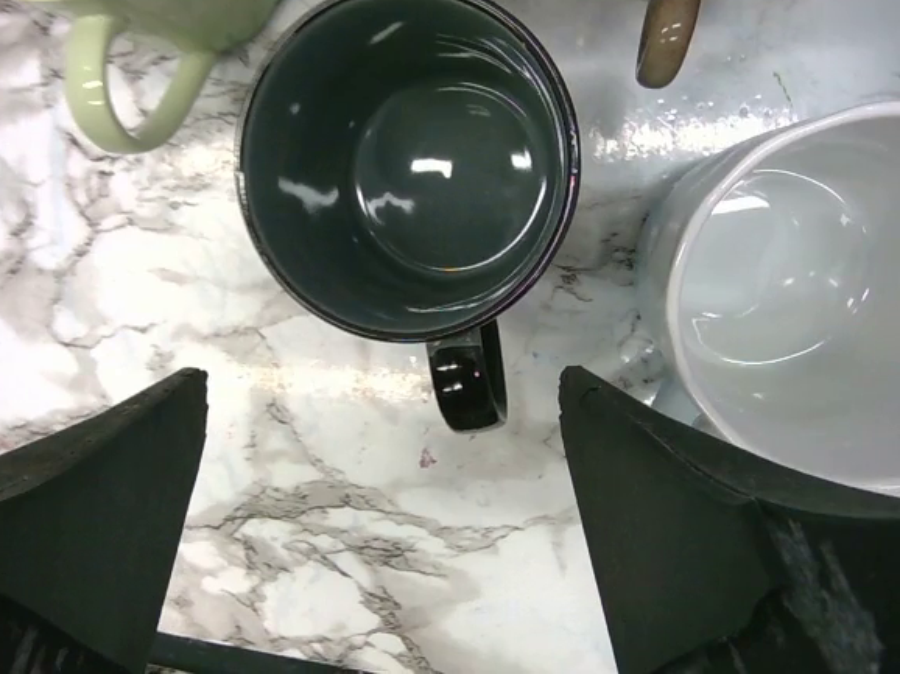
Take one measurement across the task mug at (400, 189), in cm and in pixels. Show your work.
Physical size ~ 8.8 cm
Edges: (240, 136), (559, 242)
Apparent size = sqrt((559 - 240)**2 + (242 - 136)**2) = 336 px
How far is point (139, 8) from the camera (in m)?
0.183
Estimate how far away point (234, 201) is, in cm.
26.1
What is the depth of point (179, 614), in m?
0.303
